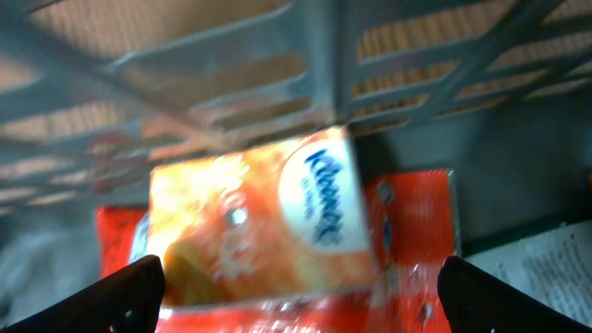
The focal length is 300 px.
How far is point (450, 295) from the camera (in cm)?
8.9
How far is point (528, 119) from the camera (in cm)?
13.2
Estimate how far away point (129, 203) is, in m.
0.148
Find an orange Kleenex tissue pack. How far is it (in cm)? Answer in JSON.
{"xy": [260, 237], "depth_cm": 9.1}
